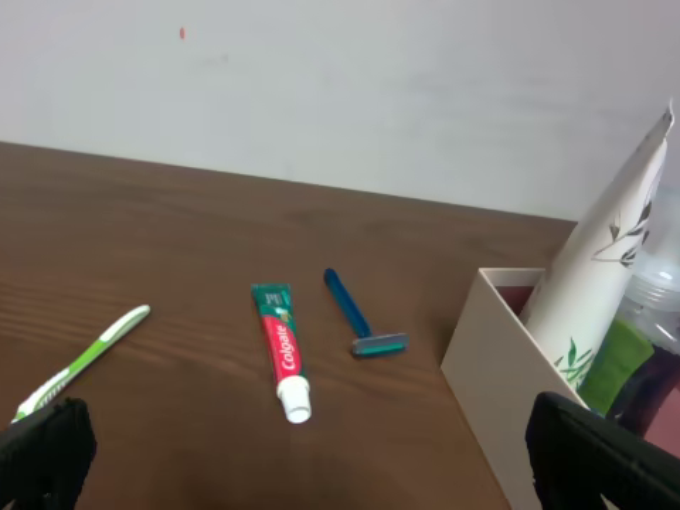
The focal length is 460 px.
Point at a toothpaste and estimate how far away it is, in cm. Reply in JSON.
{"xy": [284, 352], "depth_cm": 31.8}
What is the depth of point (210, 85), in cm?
57.1
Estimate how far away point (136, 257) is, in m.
0.43
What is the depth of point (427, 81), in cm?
54.3
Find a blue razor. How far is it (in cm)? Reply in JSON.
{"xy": [356, 315], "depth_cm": 38.1}
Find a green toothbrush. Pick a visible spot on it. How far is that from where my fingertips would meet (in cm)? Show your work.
Where the fingertips would meet: at (295, 419), depth ≈ 9.5 cm
Green toothbrush: at (81, 364), depth ≈ 30.6 cm
Forward = object depth - fingertip depth = 30.6 - 9.5 = 21.1 cm
Right of the fingertips ≈ -14.6 cm
Down from the fingertips ≈ 3.9 cm
Straight-line distance = sqrt(forward^2 + right^2 + down^2) = sqrt(21.1^2 + (-14.6)^2 + 3.9^2) = 26.0 cm
